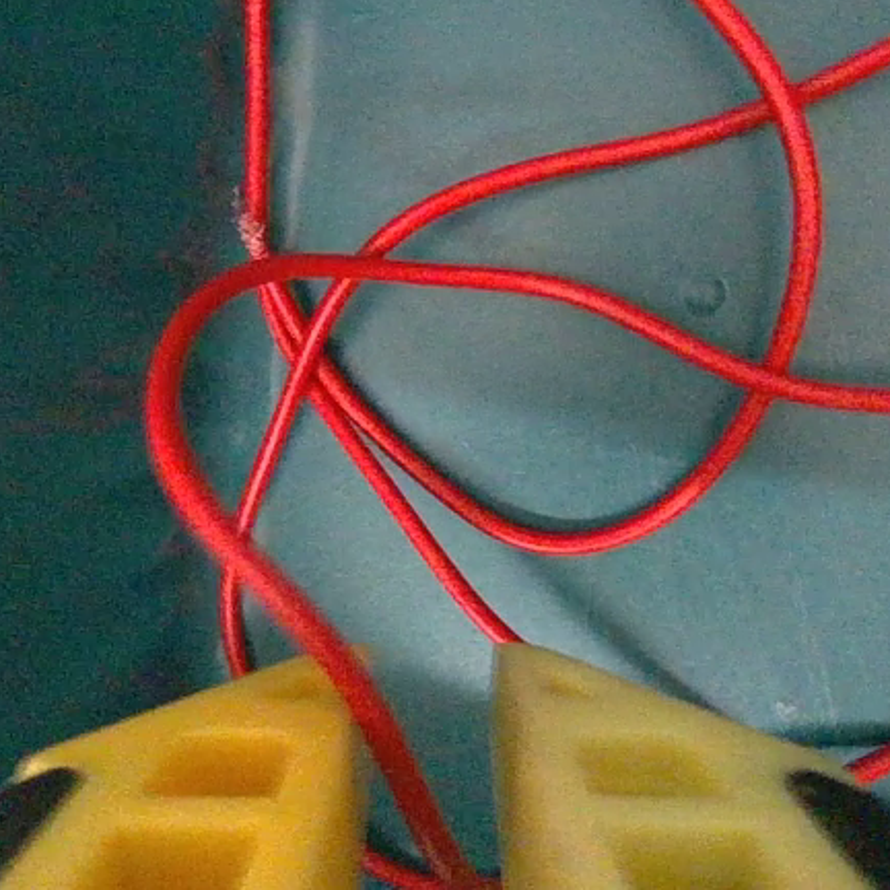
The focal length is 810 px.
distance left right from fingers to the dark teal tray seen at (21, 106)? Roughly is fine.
Left 4 centimetres.
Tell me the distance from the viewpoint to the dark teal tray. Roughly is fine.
9 centimetres.
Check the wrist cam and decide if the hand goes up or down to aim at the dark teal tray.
Up.
